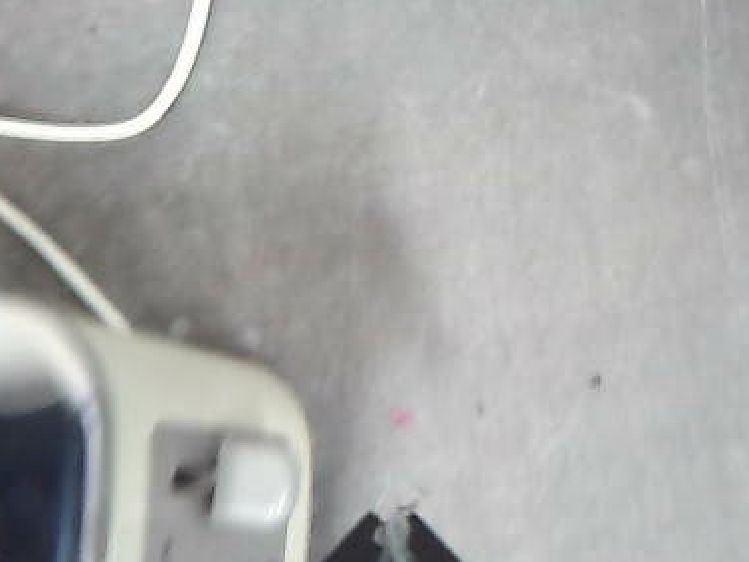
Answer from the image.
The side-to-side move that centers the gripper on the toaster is 104 mm left.
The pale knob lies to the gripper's left.
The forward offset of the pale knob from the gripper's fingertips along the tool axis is 150 mm.
